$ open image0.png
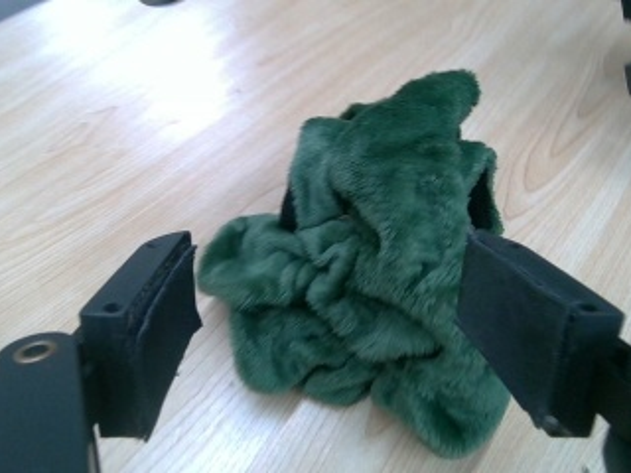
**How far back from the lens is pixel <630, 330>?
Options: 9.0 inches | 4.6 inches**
9.0 inches

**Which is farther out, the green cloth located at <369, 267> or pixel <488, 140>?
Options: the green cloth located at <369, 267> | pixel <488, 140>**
pixel <488, 140>

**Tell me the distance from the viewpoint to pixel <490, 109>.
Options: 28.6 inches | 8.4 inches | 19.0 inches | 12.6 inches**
12.6 inches

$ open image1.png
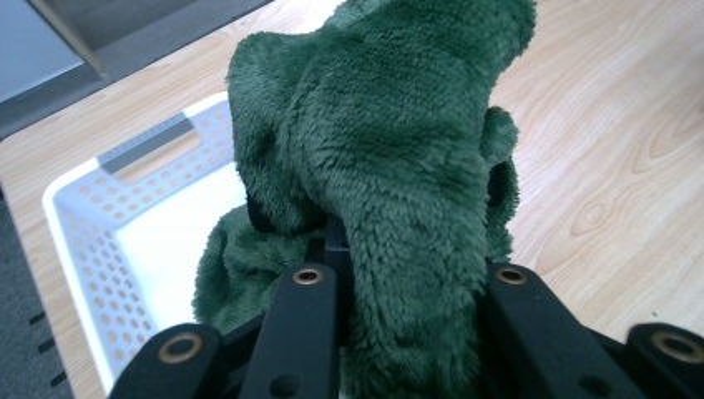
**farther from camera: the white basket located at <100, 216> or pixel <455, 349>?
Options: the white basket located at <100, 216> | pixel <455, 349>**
the white basket located at <100, 216>

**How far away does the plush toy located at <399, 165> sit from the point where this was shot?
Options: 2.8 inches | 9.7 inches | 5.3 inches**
2.8 inches

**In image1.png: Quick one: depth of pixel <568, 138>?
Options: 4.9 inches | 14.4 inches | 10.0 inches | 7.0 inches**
14.4 inches

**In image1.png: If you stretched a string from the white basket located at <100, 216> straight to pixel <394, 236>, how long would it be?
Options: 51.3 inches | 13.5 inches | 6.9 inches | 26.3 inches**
13.5 inches

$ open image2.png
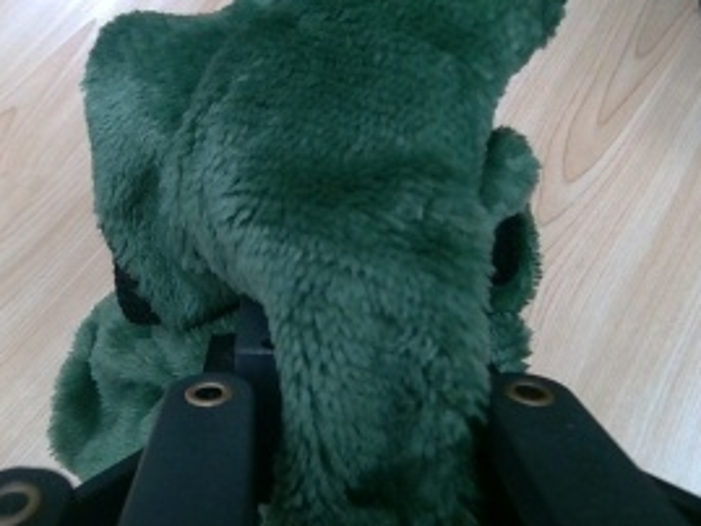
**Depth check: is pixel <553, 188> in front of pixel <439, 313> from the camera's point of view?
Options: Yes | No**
No

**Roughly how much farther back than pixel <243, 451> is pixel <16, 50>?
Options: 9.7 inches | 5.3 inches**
9.7 inches

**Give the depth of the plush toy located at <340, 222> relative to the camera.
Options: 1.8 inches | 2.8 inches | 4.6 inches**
2.8 inches

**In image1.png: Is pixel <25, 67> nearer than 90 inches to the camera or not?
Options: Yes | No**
Yes

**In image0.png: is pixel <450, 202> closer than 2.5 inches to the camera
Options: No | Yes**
No

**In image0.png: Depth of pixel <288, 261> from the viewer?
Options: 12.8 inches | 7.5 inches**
7.5 inches

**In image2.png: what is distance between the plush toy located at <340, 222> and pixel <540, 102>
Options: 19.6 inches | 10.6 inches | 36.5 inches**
10.6 inches

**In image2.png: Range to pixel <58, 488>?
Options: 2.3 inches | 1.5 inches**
2.3 inches

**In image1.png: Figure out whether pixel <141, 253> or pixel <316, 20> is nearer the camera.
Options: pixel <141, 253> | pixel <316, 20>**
pixel <141, 253>

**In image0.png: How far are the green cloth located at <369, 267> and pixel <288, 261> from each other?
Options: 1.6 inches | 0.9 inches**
1.6 inches

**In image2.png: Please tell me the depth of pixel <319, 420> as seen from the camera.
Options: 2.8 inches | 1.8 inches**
2.8 inches

